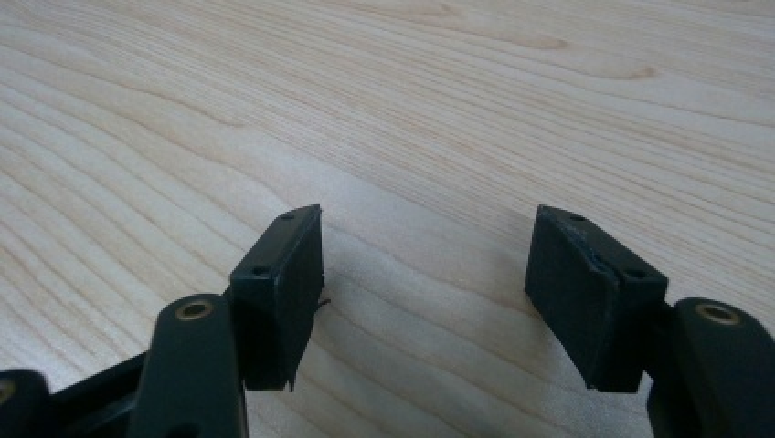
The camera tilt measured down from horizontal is 60 deg.
